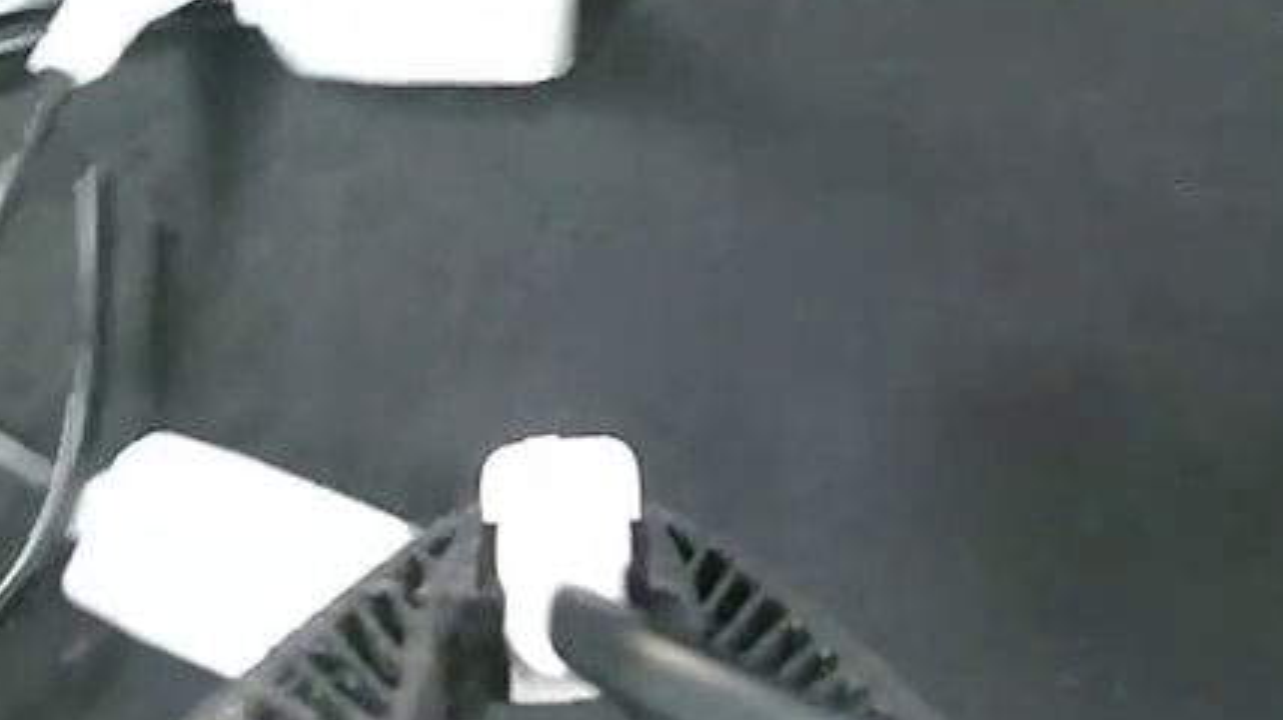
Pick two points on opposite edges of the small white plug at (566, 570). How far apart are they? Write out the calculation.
True size ≈ 1.3 cm
Edge pixels: (496, 570), (631, 570)
Apparent size = 631 - 496 = 135 px
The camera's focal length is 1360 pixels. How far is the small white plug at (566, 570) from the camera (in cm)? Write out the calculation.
Depth = focal length × true size / apparent size = 1360 × 1.3 / 135 = 13.1 cm
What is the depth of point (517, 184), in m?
0.237
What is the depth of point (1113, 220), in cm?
22.5
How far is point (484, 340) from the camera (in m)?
0.229
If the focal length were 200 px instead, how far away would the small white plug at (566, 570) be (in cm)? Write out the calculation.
Depth = focal length × true size / apparent size = 200 × 1.3 / 135 = 1.9 cm
